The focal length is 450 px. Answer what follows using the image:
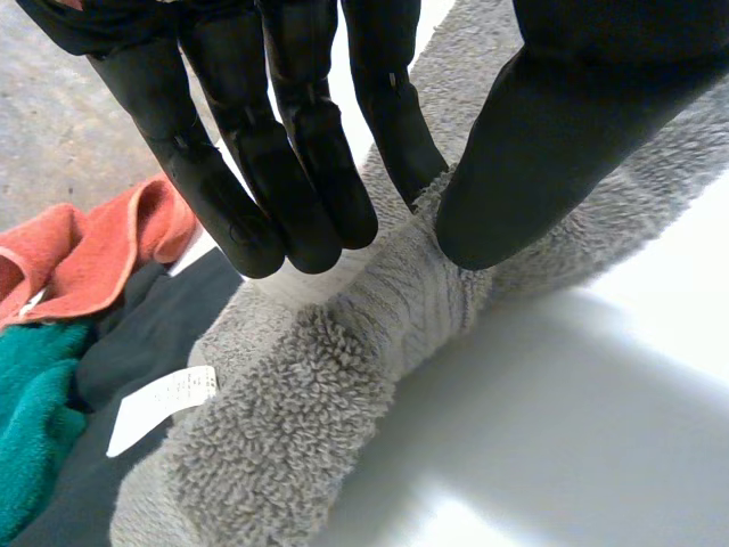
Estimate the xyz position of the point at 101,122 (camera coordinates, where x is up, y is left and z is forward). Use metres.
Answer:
(0.205, 0.349, 0.587)

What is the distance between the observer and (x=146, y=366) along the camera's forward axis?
30.3 centimetres

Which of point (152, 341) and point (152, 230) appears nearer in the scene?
point (152, 341)

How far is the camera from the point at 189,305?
313 mm

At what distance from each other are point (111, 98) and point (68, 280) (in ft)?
0.988

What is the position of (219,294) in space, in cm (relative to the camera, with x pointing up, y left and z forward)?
(-1.2, 10.1, 30.9)

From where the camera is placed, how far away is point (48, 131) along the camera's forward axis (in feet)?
1.835

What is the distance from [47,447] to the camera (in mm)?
260

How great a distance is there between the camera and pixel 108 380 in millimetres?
314

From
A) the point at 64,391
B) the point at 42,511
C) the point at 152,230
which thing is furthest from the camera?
the point at 152,230

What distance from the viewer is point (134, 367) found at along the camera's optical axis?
308mm

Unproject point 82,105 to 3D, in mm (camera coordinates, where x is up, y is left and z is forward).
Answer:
(222, 365, 571)

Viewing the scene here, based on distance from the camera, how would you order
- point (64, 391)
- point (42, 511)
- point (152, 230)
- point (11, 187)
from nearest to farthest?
point (42, 511) → point (64, 391) → point (152, 230) → point (11, 187)

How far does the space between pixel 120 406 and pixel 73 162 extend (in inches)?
17.77

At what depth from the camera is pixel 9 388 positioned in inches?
11.86

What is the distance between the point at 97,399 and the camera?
0.312 metres

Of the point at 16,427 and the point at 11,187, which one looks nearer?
the point at 16,427

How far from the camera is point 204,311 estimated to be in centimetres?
30.3

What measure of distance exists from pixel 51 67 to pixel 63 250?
270 mm

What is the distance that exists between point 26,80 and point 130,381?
0.463m

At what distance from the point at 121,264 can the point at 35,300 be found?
0.259 ft

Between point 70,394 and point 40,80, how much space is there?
44.2cm
